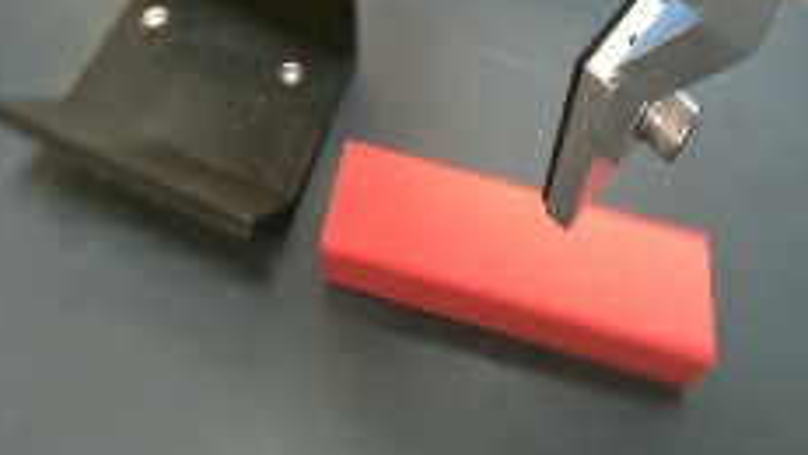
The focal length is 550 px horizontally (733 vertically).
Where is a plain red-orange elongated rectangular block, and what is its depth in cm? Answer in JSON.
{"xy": [627, 292], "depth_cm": 20.7}
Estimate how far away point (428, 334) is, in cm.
22.4
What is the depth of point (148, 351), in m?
0.215
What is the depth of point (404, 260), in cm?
20.9
